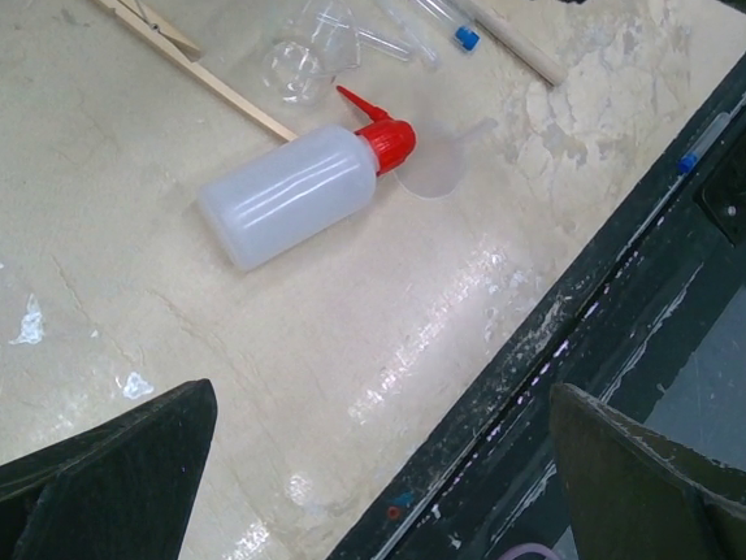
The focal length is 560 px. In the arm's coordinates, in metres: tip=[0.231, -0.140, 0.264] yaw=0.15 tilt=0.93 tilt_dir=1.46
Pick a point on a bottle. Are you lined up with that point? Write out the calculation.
Bottle: pixel (306, 183)
Where the gripper would land if it went straight down: (271, 352)
Offset right in the image ≈ 0.013 m
Offset up in the image ≈ 0.106 m
Image right, in the arm's axes = (cos(yaw), sin(yaw)) = (cos(0.15), sin(0.15)) = (0.989, 0.149)
Image up, in the arm's axes = (-sin(yaw), cos(yaw)) = (-0.149, 0.989)
Move = offset right · image right + offset up · image up = 0.013 · (0.989, 0.149) + 0.106 · (-0.149, 0.989) = (-0.003, 0.107) m
New position = tip + move = (0.231, -0.140) + (-0.003, 0.107) = (0.228, -0.033) m
Length of the move = √((-0.003)² + 0.107²) = 0.107 m
Lined up (within 0.02 m)? 0.107 ≥ 0.02, so no
